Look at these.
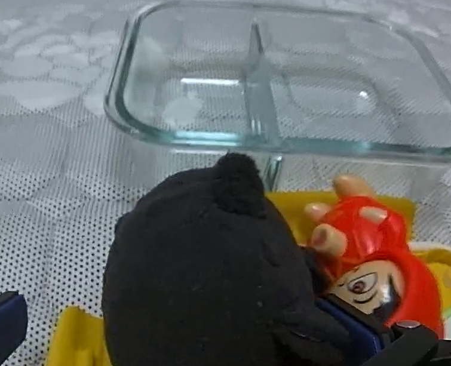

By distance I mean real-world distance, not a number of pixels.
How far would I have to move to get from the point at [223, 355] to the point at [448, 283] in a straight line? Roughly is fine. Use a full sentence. Measured in 3D, the distance from the point at [223, 355] to the point at [448, 283] is 15 cm.
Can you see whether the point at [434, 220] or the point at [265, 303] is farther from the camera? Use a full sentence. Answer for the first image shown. Of the point at [434, 220] and the point at [265, 303], the one with the larger depth is the point at [434, 220].
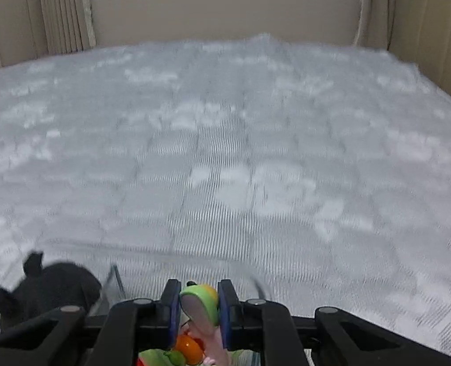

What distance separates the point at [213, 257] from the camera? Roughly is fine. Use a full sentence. The camera is separated from the point at [213, 257] by 28 cm.
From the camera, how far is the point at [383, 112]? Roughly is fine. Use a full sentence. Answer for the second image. In camera coordinates, the point at [383, 112] has a depth of 56 cm.
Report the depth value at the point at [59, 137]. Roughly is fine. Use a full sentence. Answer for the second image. Looking through the camera, the point at [59, 137] is about 50 cm away.
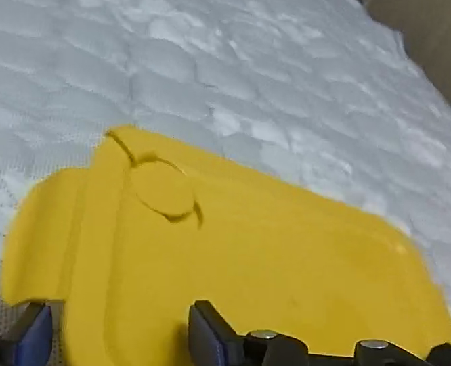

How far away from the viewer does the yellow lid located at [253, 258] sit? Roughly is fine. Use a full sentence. The yellow lid located at [253, 258] lies at roughly 21 cm from the camera.
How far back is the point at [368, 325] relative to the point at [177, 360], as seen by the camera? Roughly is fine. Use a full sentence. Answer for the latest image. Relative to the point at [177, 360], the point at [368, 325] is further back by 6 cm.
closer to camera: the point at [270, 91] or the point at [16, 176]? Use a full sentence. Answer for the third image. The nearer to the camera, of the point at [270, 91] and the point at [16, 176], is the point at [16, 176].
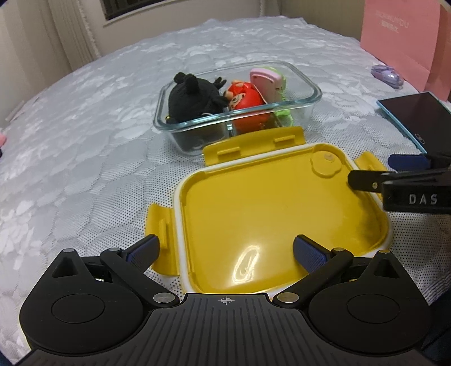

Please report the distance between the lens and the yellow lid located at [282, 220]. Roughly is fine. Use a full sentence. Measured from the camera, the yellow lid located at [282, 220] is 17 cm away.
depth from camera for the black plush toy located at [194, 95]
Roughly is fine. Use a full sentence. Along the camera's viewing axis, the black plush toy located at [194, 95] is 23 cm out.
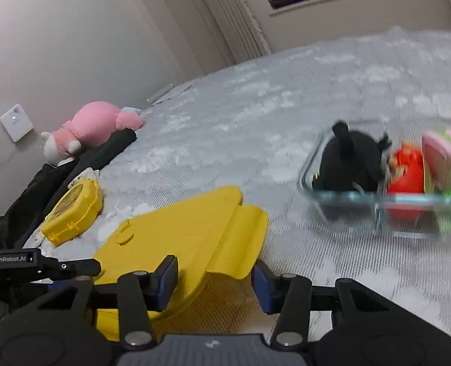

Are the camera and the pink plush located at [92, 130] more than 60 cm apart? yes
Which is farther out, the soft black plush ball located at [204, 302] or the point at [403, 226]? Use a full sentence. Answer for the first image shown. Checking the soft black plush ball located at [204, 302] against the point at [403, 226], the farther from the camera turns out to be the point at [403, 226].
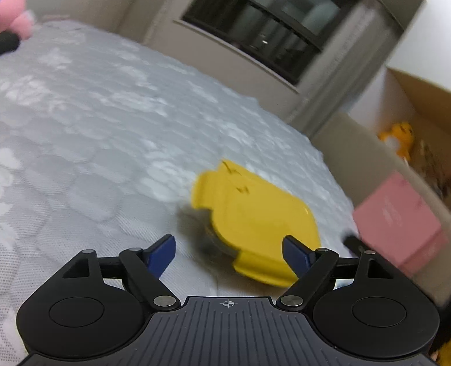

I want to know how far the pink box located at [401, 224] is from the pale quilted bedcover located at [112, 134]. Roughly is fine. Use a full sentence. A straight line from the pink box located at [401, 224] to the pale quilted bedcover located at [112, 134] would be 78 cm long.
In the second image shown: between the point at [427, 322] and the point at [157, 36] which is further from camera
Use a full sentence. Seen from the camera, of the point at [427, 322] and the point at [157, 36] the further one is the point at [157, 36].
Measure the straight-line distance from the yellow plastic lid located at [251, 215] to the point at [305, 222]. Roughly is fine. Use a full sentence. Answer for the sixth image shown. The distance from the yellow plastic lid located at [251, 215] to the point at [305, 222] is 11 cm.
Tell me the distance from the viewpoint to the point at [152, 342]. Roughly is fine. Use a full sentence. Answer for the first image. The distance between the lens and the point at [152, 342] is 11 cm.
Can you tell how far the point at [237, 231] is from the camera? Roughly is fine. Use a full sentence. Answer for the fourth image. Looking through the camera, the point at [237, 231] is about 17 cm away.
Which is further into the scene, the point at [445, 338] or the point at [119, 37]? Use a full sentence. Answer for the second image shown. Of the point at [445, 338] and the point at [119, 37], the more distant from the viewpoint is the point at [119, 37].
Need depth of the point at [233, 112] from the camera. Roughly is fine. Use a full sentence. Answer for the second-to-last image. The range from the camera to the point at [233, 112] is 66 cm.
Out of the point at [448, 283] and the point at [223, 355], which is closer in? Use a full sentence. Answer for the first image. Between the point at [448, 283] and the point at [223, 355], the one that comes first in depth is the point at [223, 355].
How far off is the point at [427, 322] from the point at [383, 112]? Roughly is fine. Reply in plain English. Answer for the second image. Straight-line distance, the point at [383, 112] to the point at [427, 322]: 44 cm.
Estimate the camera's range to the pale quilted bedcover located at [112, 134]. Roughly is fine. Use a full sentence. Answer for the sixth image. Seen from the camera, the pale quilted bedcover located at [112, 134] lies at a depth of 34 cm.
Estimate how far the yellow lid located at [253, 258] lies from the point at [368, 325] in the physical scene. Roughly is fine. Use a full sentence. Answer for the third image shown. The segment joining the point at [368, 325] and the yellow lid located at [253, 258] has a length of 6 cm.
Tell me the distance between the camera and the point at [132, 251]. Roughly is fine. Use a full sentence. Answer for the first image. Measured from the camera, the point at [132, 251] is 12 cm away.
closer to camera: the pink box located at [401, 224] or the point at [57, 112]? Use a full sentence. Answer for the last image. Between the point at [57, 112] and the pink box located at [401, 224], the nearer to the camera turns out to be the point at [57, 112].
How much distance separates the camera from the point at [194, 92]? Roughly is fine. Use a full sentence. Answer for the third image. Measured from the camera, the point at [194, 92] is 45 cm away.
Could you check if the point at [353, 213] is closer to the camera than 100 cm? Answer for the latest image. yes
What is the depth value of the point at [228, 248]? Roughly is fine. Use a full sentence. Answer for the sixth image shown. The depth at the point at [228, 248] is 22 cm.
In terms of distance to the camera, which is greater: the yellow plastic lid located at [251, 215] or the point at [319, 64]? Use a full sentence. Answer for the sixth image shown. Comparing the yellow plastic lid located at [251, 215] with the point at [319, 64], the object at greater depth is the point at [319, 64].
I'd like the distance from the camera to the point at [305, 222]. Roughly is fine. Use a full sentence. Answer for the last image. In camera coordinates, the point at [305, 222] has a depth of 33 cm.
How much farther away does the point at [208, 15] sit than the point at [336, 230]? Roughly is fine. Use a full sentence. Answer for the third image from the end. The depth gap between the point at [336, 230] and the farther point at [208, 15] is 136 cm.
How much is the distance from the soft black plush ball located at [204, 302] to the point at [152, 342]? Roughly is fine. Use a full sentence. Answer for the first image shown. The direct distance between the soft black plush ball located at [204, 302] and the point at [152, 342] works out to 2 cm.
